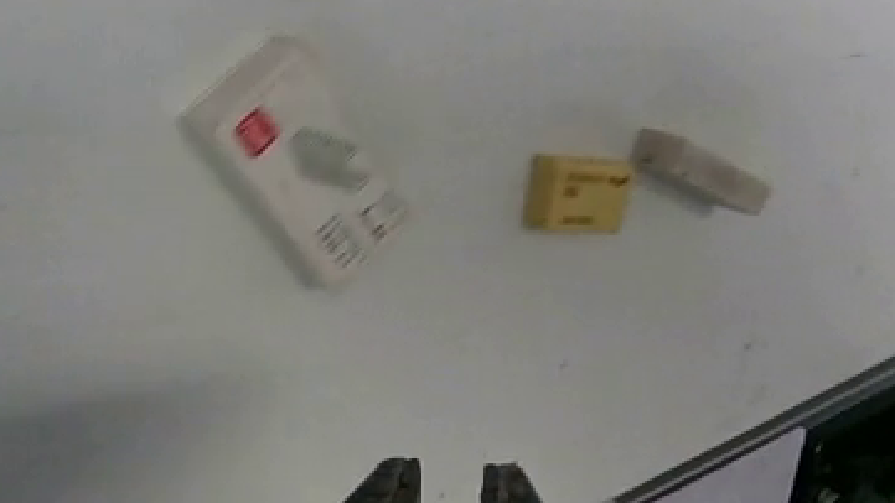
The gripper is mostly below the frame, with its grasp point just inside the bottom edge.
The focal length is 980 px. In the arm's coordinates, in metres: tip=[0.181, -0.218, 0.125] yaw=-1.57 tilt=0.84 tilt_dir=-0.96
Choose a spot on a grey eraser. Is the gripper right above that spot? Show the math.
Grey eraser: at (665, 154)
Spot straight below the gripper: (139, 290)
Offset right in the image ≈ 0.166 m
Offset up in the image ≈ 0.009 m
Image right, in the arm's axes = (cos(yaw), sin(yaw)) = (cos(-1.57), sin(-1.57)) = (0.001, -1.000)
Image up, in the arm's axes = (-sin(yaw), cos(yaw)) = (1.000, 0.001)
Move = offset right × image right + offset up × image up = 0.166 × (0.001, -1.000) + 0.009 × (1.000, 0.001) = (0.009, -0.166) m
Goal = tip + move = (0.181, -0.218) + (0.009, -0.166) = (0.190, -0.384) m
Distance to move = √(0.009² + (-0.166)²) = 0.166 m
Lined up (within 0.02 m)? 0.166 ≥ 0.02, so no
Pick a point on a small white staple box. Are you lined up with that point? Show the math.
Small white staple box: at (268, 127)
Spot straight below the gripper: (139, 290)
Offset right in the image ≈ 0.028 m
Offset up in the image ≈ 0.036 m
Image right, in the arm's axes = (cos(yaw), sin(yaw)) = (cos(-1.57), sin(-1.57)) = (0.001, -1.000)
Image up, in the arm's axes = (-sin(yaw), cos(yaw)) = (1.000, 0.001)
Move = offset right × image right + offset up × image up = 0.028 × (0.001, -1.000) + 0.036 × (1.000, 0.001) = (0.036, -0.028) m
Goal = tip + move = (0.181, -0.218) + (0.036, -0.028) = (0.217, -0.246) m
Distance to move = √(0.036² + (-0.028)²) = 0.046 m
Lined up (within 0.02 m)? 0.046 ≥ 0.02, so no
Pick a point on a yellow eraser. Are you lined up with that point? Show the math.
Yellow eraser: at (578, 192)
Spot straight below the gripper: (139, 290)
Offset right in the image ≈ 0.129 m
Offset up in the image ≈ 0.003 m
Image right, in the arm's axes = (cos(yaw), sin(yaw)) = (cos(-1.57), sin(-1.57)) = (0.001, -1.000)
Image up, in the arm's axes = (-sin(yaw), cos(yaw)) = (1.000, 0.001)
Move = offset right × image right + offset up × image up = 0.129 × (0.001, -1.000) + 0.003 × (1.000, 0.001) = (0.003, -0.129) m
Goal = tip + move = (0.181, -0.218) + (0.003, -0.129) = (0.184, -0.347) m
Distance to move = √(0.003² + (-0.129)²) = 0.129 m
Lined up (within 0.02 m)? 0.129 ≥ 0.02, so no
